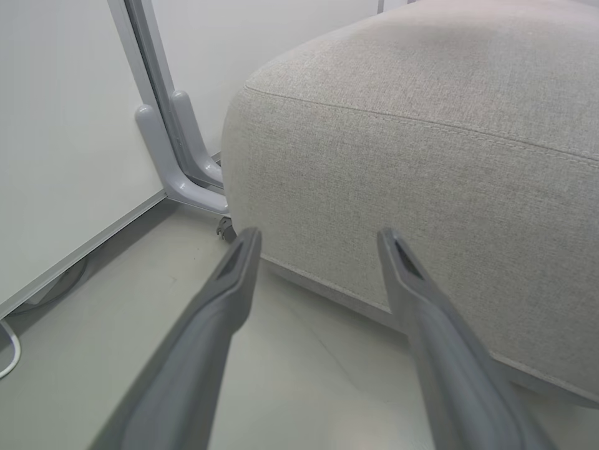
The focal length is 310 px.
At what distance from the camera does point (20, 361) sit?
478mm

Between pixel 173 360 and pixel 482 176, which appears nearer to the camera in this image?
pixel 173 360

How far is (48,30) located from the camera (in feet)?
1.318

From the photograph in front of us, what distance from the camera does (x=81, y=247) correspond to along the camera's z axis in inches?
21.17

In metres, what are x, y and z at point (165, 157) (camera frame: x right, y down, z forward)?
(-0.262, -0.133, 0.618)

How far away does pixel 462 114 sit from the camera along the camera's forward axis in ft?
0.741

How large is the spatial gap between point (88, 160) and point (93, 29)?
19.3 centimetres

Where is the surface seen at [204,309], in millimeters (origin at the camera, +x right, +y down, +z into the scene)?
(-23, 20, 76)

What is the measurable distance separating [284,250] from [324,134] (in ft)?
0.563

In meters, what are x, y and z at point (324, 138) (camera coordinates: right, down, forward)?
(0.023, -0.080, 0.278)

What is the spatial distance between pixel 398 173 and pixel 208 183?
0.532 m

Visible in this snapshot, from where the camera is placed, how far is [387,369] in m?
0.423

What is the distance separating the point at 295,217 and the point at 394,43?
0.220 meters

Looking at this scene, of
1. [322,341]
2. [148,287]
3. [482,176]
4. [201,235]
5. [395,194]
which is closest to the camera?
[482,176]

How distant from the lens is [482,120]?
21.9 centimetres

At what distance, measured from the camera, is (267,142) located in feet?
1.034

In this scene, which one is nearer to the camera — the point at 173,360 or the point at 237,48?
the point at 173,360

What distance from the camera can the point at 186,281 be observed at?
0.569 meters

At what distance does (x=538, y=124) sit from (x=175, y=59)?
598mm

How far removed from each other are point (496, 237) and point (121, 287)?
59.0 centimetres

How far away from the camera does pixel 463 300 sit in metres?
0.279

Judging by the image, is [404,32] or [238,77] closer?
[404,32]

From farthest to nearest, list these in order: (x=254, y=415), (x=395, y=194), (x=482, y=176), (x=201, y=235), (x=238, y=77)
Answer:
(x=238, y=77)
(x=201, y=235)
(x=254, y=415)
(x=395, y=194)
(x=482, y=176)
